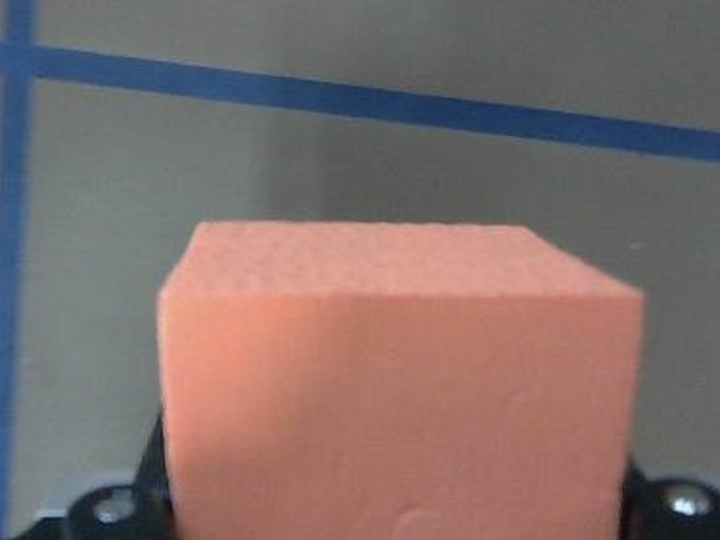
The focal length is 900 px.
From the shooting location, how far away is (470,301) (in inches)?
4.14

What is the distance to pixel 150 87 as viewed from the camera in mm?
275

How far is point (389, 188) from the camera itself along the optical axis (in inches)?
11.26

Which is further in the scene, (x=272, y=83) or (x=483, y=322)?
(x=272, y=83)

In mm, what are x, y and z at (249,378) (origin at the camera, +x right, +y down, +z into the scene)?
(-13, 13, 106)

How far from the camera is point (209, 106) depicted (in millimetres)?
277

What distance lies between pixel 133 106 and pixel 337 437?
0.638 feet

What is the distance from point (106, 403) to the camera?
0.288 meters

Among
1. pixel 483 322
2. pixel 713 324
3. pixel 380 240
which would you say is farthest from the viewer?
pixel 713 324

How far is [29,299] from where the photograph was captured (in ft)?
0.921

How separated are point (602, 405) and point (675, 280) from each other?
202 mm

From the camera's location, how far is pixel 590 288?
0.363 feet

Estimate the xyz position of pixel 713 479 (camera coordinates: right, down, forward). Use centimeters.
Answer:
(11.7, 6.9, 31.0)

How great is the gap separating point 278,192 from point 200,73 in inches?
1.76

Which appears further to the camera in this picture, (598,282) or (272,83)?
(272,83)

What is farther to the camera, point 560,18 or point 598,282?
point 560,18

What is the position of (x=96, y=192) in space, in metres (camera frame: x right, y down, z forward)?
(-0.083, -0.024, 0.278)

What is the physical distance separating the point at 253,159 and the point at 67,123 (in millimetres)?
59

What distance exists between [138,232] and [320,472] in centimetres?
18.8

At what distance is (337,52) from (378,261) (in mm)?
167

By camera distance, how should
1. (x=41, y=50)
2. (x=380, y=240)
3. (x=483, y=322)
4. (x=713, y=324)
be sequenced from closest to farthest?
(x=483, y=322) → (x=380, y=240) → (x=41, y=50) → (x=713, y=324)

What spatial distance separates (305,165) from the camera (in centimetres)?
28.2

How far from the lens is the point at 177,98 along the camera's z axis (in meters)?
0.276
